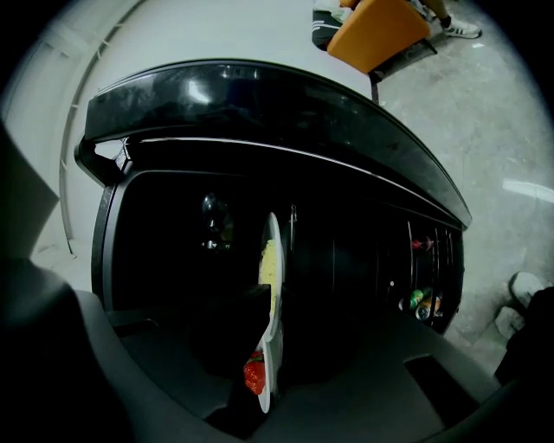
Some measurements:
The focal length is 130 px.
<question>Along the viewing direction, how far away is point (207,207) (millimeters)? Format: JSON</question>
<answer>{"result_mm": 114}</answer>
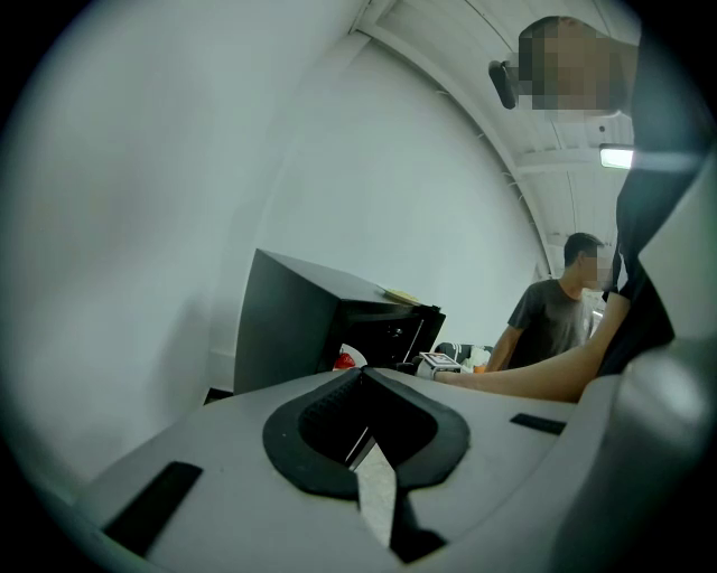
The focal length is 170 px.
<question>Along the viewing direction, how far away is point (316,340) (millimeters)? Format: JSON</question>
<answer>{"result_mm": 205}</answer>
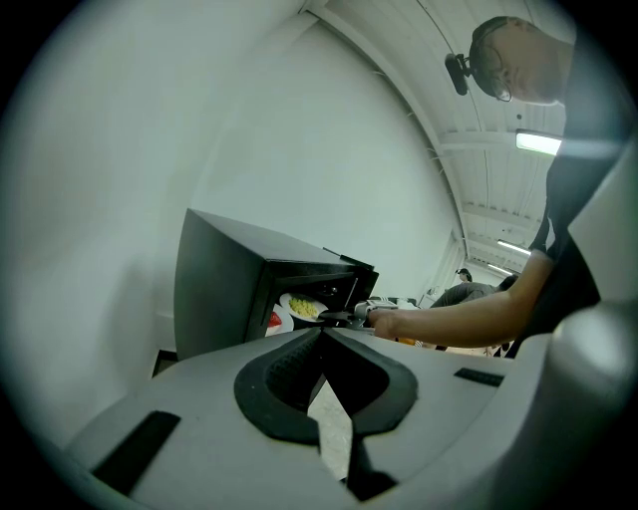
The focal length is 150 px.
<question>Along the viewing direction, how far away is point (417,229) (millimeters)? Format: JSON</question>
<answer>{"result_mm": 1749}</answer>
